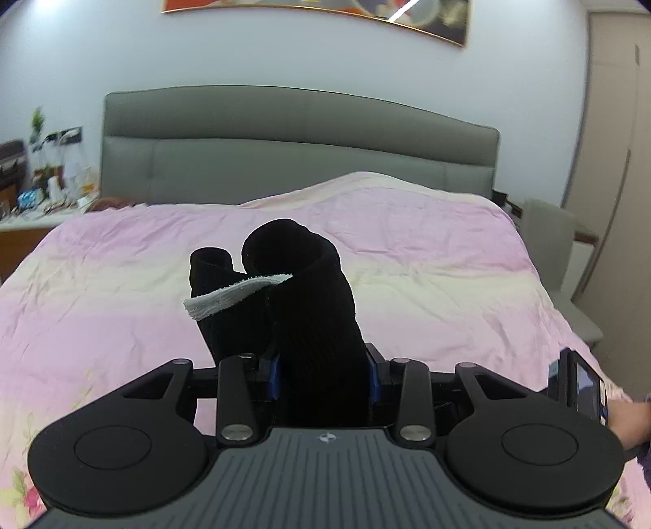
Between the point at column 397, row 261 and the point at column 482, row 344, the nearer to the camera turns out to be the point at column 482, row 344.
The vector from the point at column 535, row 328 to the point at column 514, row 281 has a length of 9.8 inches.
The point at column 372, row 188 is at a depth of 41.9 inches.
Looking through the camera, the point at column 514, row 281 is about 32.3 inches away.
The point at column 371, row 239 lies at a distance from the point at column 298, row 73 of about 35.9 inches.
From the lens, the point at column 371, row 239 is about 35.6 inches away.
From the viewpoint of this photo, the point at column 535, row 328 is 24.0 inches away.
